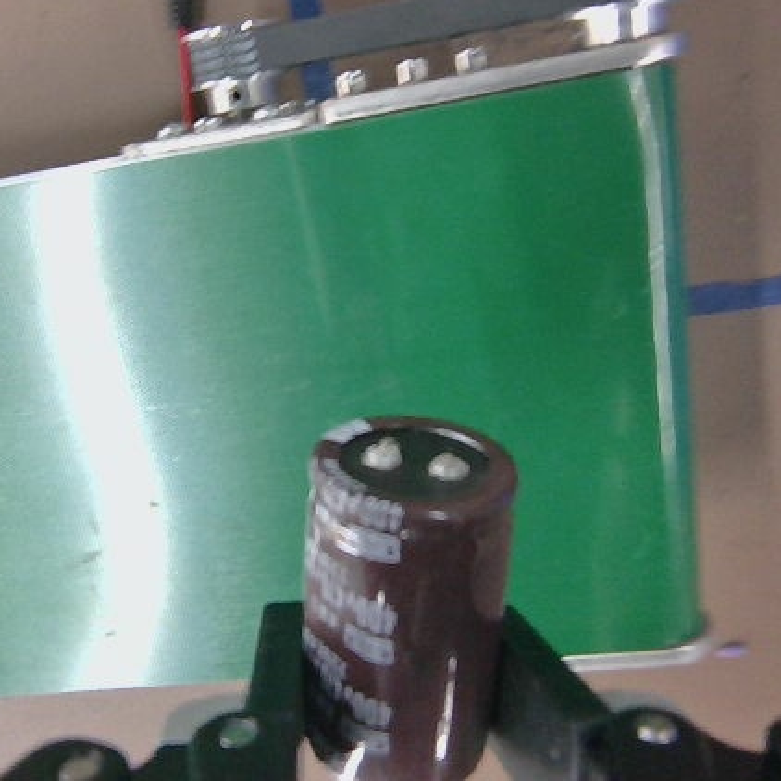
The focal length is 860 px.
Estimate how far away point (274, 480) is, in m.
0.22
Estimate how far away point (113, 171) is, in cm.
20.3
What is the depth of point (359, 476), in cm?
12.4
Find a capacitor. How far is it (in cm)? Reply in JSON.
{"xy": [409, 493], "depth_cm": 12.0}
